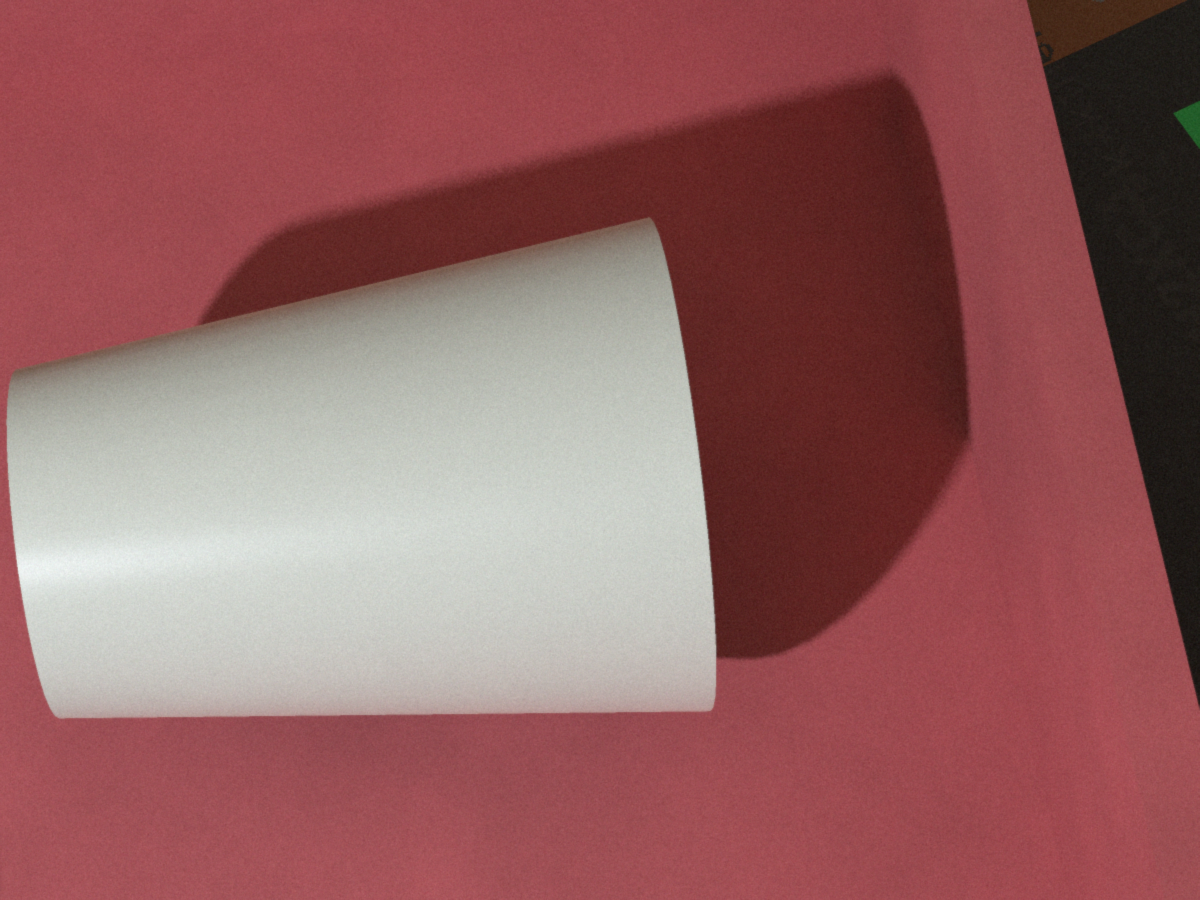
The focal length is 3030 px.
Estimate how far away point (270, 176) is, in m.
0.603
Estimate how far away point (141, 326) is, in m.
0.587
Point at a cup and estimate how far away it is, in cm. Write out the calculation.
Pixel: (377, 501)
Edges: (15, 545), (699, 461)
Size in pixels = sqrt((699 - 15)^2 + (545 - 461)^2) = 689 px
Actual size: about 11.1 cm
Distance from the camera = focal length * actual size / size in pixels = 3030 * 11.1 / 689 = 48.8 cm
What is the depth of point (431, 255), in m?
0.594
